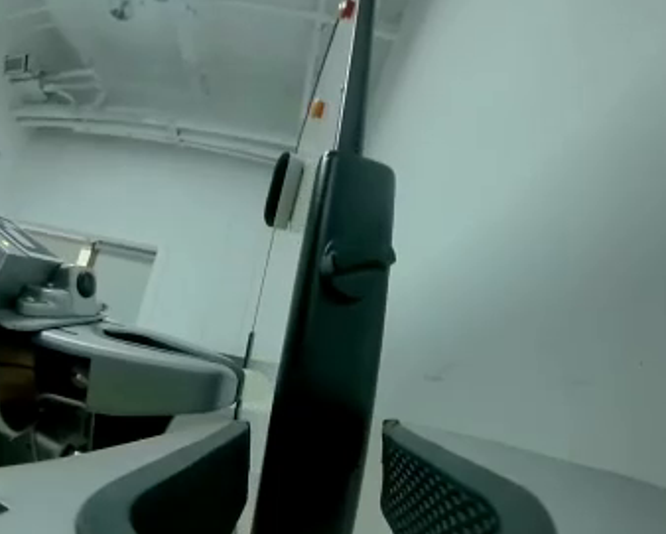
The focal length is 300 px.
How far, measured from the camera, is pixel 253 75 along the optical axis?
7.267 ft

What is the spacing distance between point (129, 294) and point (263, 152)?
1.581m

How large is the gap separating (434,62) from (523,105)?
0.696 metres

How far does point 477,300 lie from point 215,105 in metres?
2.876

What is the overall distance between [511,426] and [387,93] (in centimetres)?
189.6

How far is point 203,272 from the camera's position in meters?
2.171

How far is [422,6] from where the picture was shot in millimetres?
1247

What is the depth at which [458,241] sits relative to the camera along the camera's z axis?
0.673 metres

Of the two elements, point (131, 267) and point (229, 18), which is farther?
point (131, 267)

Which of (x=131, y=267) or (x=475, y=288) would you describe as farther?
(x=131, y=267)

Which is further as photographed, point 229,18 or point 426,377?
point 229,18

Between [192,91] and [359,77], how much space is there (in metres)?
2.958

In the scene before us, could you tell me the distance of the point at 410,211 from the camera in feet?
3.346

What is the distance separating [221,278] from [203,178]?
2.972ft

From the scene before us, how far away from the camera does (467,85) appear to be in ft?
2.437

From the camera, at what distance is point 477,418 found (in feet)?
1.506

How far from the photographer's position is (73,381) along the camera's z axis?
4.15 inches

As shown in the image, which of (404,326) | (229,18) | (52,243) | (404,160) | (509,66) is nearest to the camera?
(509,66)

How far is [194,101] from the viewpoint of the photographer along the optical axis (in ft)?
8.049

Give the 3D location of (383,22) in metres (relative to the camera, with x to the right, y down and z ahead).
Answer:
(0.353, -1.636, 1.672)

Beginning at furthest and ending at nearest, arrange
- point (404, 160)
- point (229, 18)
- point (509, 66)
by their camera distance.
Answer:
point (229, 18) → point (404, 160) → point (509, 66)

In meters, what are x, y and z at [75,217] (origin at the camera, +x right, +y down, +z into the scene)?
(-2.233, -0.442, 2.075)

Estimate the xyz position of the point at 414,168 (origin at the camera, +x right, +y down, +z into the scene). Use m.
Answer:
(0.304, -0.364, 1.061)
